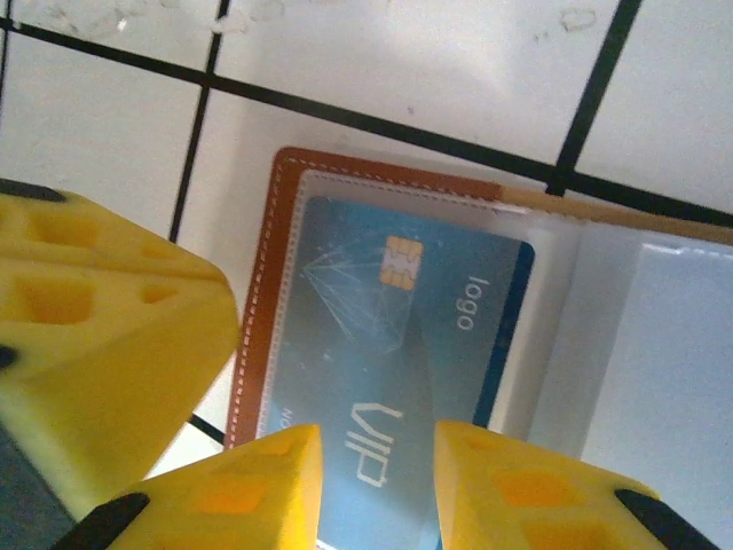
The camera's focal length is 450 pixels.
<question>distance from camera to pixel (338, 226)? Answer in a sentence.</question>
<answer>Pixel (338, 226) lies at roughly 10.7 centimeters from the camera.</answer>
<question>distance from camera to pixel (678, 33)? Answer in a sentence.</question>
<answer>Pixel (678, 33) lies at roughly 8.3 centimeters from the camera.</answer>
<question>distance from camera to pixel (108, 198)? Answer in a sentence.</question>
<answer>Pixel (108, 198) lies at roughly 15.0 centimeters from the camera.</answer>
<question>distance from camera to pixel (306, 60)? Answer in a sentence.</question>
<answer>Pixel (306, 60) lies at roughly 11.5 centimeters from the camera.</answer>
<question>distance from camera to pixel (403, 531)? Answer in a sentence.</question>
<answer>Pixel (403, 531) lies at roughly 10.5 centimeters from the camera.</answer>
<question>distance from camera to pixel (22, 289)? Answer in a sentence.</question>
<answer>Pixel (22, 289) lies at roughly 6.4 centimeters from the camera.</answer>
